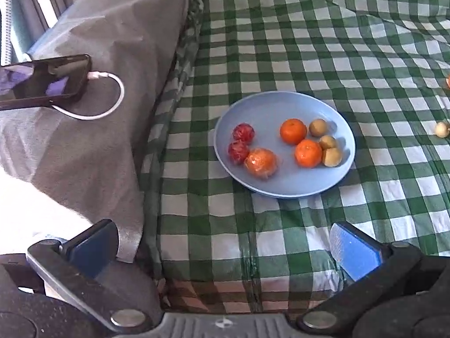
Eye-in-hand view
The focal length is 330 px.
If a tracker's offset is estimated x minus true x (rightward positive), and it put the estimate on the orange fruit located at column 307, row 153 when the truth was the black phone, is the offset positive or negative?
Answer:
Positive
Ignoring the half of the frame that the black phone is missing from, which half remains to look at, right or left?
Answer:
Left
